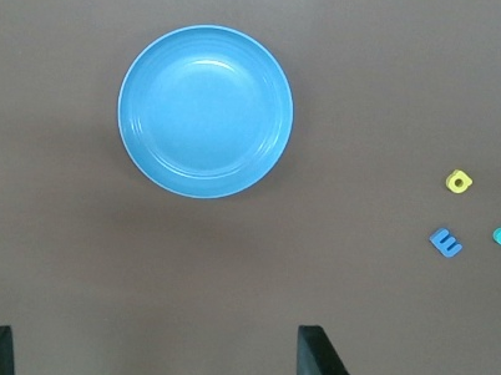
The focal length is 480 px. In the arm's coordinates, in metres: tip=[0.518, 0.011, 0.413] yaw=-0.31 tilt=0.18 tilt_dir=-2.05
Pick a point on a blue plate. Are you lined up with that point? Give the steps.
Blue plate: at (206, 107)
Going straight down, the gripper lands at: (188, 112)
Offset right in the image ≈ 0.021 m
Offset up in the image ≈ 0.006 m
Image right, in the arm's axes = (cos(yaw), sin(yaw)) = (cos(-0.31), sin(-0.31)) = (0.952, -0.305)
Image up, in the arm's axes = (-sin(yaw), cos(yaw)) = (0.305, 0.952)
Move = offset right · image right + offset up · image up = 0.021 · (0.952, -0.305) + 0.006 · (0.305, 0.952) = (0.022, -0.001) m
Goal = tip + move = (0.518, 0.011) + (0.022, -0.001) = (0.540, 0.010) m
Distance to move = √(0.022² + (-0.001)²) = 0.022 m
Lined up (within 0.02 m)? 0.022 ≥ 0.02, so no
